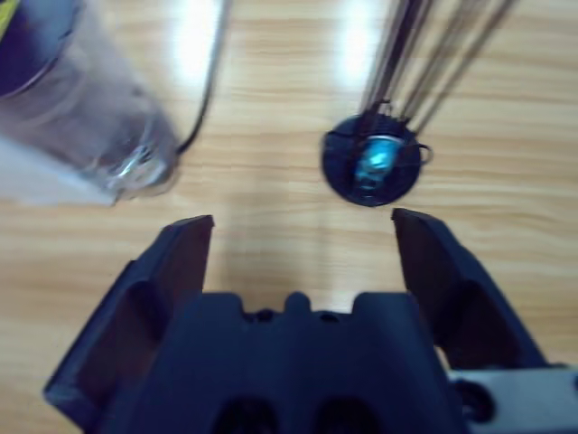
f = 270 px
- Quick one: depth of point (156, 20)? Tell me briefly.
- The depth of point (156, 20) is 359 mm.
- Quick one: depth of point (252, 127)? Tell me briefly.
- The depth of point (252, 127) is 317 mm.
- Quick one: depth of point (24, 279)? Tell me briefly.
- The depth of point (24, 279) is 285 mm.
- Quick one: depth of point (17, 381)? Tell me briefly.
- The depth of point (17, 381) is 261 mm.
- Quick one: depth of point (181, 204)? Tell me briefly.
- The depth of point (181, 204) is 298 mm.
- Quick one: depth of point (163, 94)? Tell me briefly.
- The depth of point (163, 94) is 331 mm.
